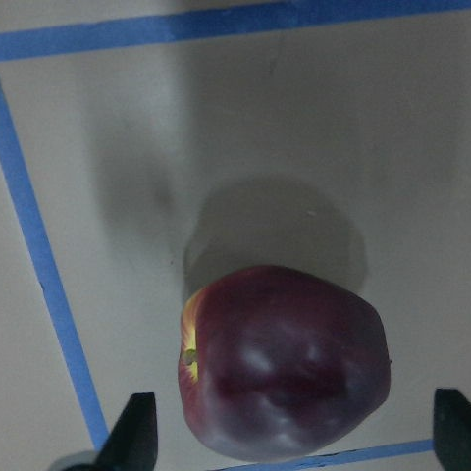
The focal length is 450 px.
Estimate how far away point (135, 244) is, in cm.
18.3
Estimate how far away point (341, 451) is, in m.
0.247
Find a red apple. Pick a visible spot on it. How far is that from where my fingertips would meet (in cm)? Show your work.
Where the fingertips would meet: at (291, 400), depth ≈ 16.0 cm
Red apple: at (284, 365), depth ≈ 15.9 cm
Forward = object depth - fingertip depth = 15.9 - 16.0 = -0.1 cm
Right of the fingertips ≈ -0.3 cm
Down from the fingertips ≈ -1.3 cm
Total distance = √(forward² + right² + down²) = √((-0.1)² + (-0.3)² + (-1.3)²) = 1.3 cm
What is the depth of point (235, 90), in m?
0.162
